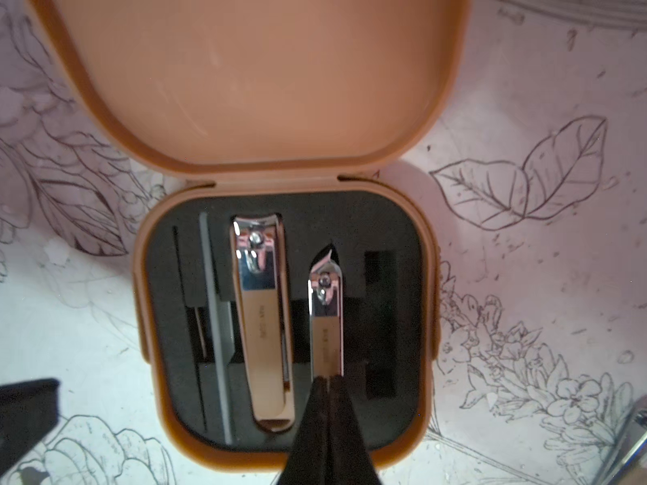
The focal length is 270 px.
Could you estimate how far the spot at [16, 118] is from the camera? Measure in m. 0.111 m
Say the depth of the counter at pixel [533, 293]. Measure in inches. 4.4 in
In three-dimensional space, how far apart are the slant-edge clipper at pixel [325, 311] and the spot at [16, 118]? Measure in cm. 14.4 cm
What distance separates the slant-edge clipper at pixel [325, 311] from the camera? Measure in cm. 9.9 cm
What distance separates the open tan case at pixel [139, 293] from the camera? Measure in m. 0.100 m
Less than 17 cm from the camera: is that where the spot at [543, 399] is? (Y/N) Y
